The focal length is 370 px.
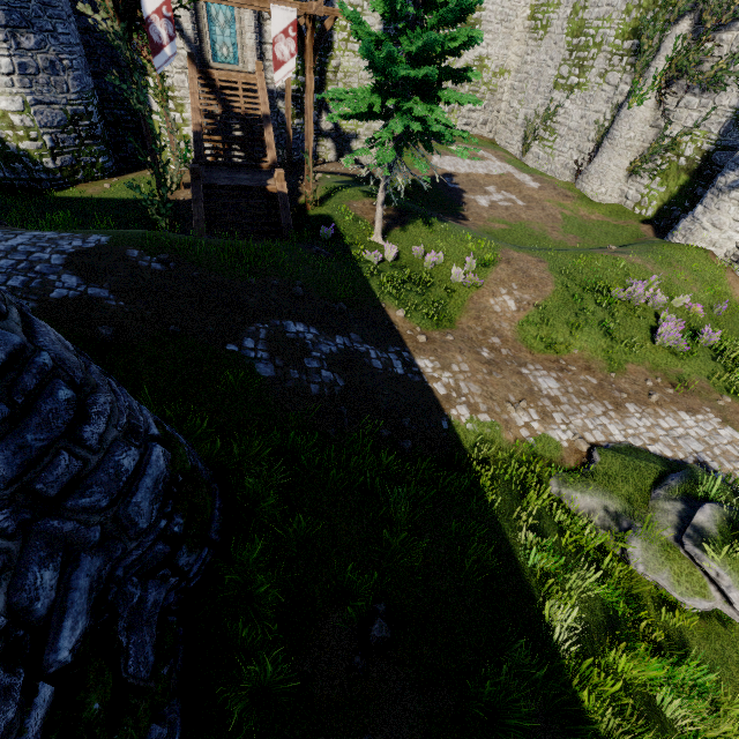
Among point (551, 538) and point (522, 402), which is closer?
point (551, 538)

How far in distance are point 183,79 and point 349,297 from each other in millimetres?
18159

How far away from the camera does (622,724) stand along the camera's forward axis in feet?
15.1

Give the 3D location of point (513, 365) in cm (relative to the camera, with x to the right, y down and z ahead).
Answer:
(447, -13, 1148)

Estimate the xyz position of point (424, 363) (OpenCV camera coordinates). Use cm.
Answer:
(156, -18, 1051)

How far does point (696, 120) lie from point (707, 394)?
18.8 metres

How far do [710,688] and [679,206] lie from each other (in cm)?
2567

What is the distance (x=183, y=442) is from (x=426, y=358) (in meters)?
7.16

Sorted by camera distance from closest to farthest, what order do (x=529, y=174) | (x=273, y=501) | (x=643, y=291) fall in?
(x=273, y=501)
(x=643, y=291)
(x=529, y=174)

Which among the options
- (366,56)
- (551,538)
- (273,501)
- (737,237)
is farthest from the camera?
(737,237)

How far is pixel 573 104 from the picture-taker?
2831 cm

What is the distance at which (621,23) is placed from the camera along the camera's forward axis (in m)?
24.3

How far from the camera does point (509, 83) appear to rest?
113 feet

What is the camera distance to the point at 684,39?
2077 cm

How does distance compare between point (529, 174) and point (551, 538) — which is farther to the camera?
point (529, 174)

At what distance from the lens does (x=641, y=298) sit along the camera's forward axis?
1426 centimetres

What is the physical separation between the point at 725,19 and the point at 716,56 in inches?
58.5

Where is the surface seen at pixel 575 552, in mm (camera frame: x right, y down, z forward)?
(3994, 3547, 7160)

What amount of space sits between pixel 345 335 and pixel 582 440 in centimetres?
672

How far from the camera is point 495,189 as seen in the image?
25.7 meters

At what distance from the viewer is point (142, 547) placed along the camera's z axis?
12.4 ft

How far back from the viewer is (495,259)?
15.4 meters

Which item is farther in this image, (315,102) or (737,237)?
(315,102)
